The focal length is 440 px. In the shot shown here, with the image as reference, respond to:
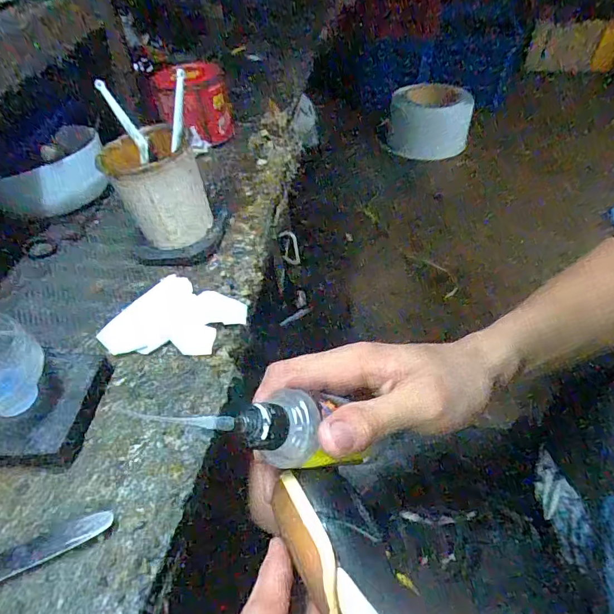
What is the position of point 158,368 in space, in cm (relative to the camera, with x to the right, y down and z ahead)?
(-13.3, 5.5, 39.5)

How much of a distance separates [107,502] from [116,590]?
0.06 meters

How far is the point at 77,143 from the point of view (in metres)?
0.54

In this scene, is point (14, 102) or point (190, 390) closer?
point (190, 390)

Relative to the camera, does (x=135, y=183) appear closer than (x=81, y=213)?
Yes

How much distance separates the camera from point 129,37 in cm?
60.7

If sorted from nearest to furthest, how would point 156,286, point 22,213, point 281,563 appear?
point 281,563 < point 156,286 < point 22,213

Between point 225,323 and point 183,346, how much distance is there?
1.75 inches

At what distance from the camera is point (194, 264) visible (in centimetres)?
47.4

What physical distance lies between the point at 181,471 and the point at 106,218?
364 mm

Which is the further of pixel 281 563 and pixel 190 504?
pixel 190 504

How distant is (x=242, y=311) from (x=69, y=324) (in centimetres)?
16.8

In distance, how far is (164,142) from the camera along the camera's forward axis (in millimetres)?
493

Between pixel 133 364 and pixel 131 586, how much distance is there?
17.8 centimetres

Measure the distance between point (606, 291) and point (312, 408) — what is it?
8.95 inches

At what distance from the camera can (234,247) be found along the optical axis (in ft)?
1.61

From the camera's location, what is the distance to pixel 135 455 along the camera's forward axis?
34.3 centimetres

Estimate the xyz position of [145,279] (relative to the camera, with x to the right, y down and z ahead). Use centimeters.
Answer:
(-17.0, -2.9, 46.6)

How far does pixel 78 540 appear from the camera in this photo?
0.961ft

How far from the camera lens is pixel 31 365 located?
0.36 meters

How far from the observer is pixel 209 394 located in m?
0.38

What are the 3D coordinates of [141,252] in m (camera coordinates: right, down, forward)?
(-0.183, -0.061, 0.489)

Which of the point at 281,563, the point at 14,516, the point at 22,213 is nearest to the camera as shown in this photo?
the point at 281,563
